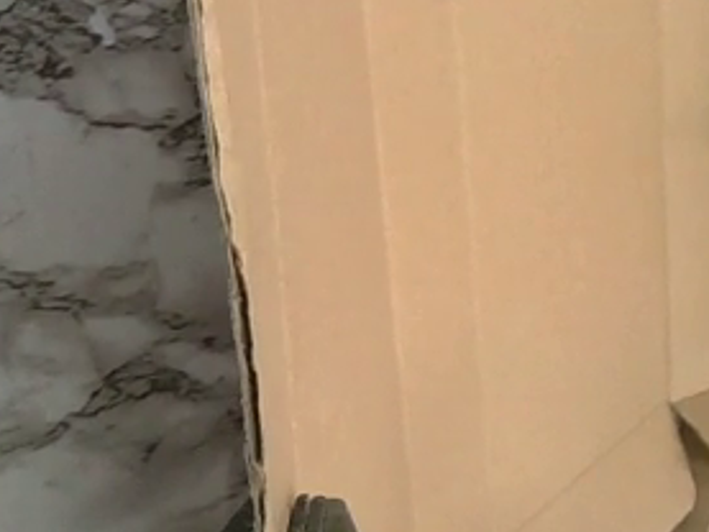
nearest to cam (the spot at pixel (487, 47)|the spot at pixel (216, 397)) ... The spot at pixel (216, 397).
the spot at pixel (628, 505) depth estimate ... 476 millimetres.
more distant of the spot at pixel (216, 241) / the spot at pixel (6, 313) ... The spot at pixel (216, 241).
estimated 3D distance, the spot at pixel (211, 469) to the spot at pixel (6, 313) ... 84 millimetres.
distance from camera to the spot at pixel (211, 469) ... 297 millimetres.
